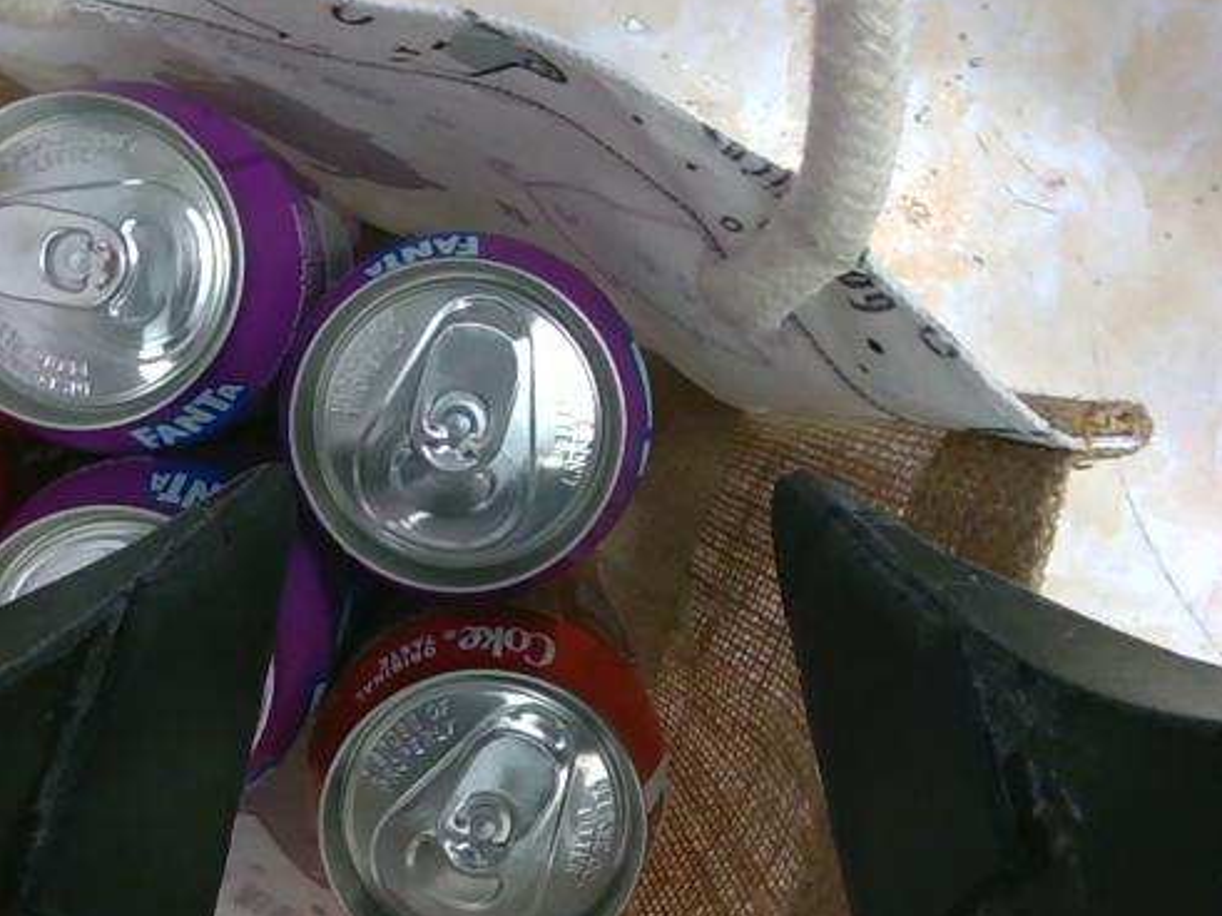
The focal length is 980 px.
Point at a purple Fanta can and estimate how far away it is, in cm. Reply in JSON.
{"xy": [469, 414], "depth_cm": 15.6}
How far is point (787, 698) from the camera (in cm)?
16.9
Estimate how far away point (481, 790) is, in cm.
15.6
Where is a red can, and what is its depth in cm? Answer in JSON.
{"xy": [484, 743], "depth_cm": 15.6}
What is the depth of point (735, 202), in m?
0.128
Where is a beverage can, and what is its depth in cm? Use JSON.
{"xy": [93, 514], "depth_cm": 15.8}
